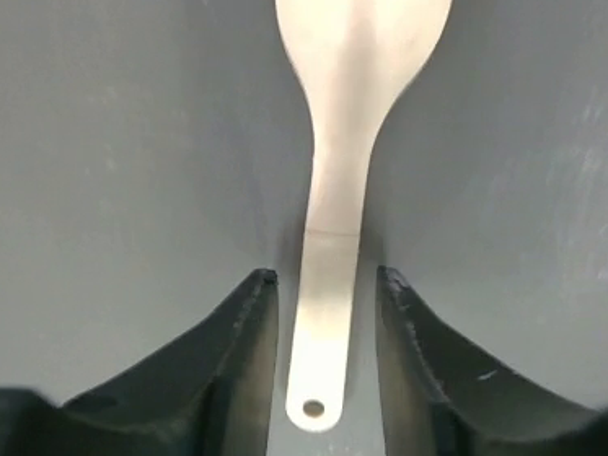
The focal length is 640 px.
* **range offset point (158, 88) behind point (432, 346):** 0.041 meters
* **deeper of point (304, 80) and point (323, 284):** point (323, 284)
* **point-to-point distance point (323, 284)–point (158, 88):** 0.057 meters
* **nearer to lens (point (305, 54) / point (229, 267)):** point (305, 54)
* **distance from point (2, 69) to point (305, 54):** 0.069 meters
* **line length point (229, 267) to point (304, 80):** 0.054 meters
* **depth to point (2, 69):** 0.140 meters
